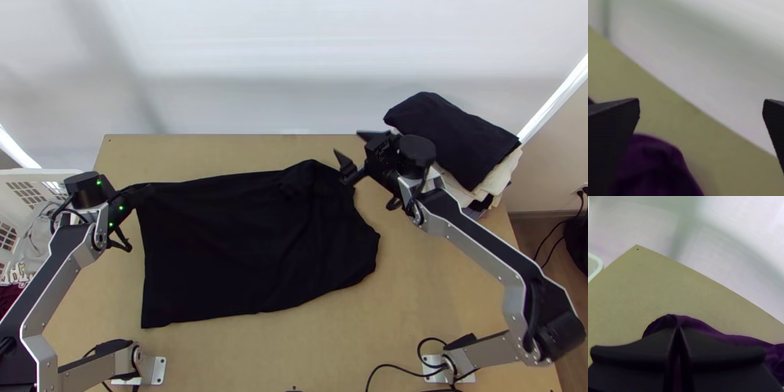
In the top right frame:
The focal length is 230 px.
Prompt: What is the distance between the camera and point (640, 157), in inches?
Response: Approximately 12.8 in.

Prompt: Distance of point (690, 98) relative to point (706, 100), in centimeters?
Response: Approximately 5.1 cm.

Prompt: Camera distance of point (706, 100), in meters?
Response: Approximately 0.567 m.

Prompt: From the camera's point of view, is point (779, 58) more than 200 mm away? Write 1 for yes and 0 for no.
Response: 1

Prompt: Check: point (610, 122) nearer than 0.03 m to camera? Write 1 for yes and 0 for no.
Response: 0

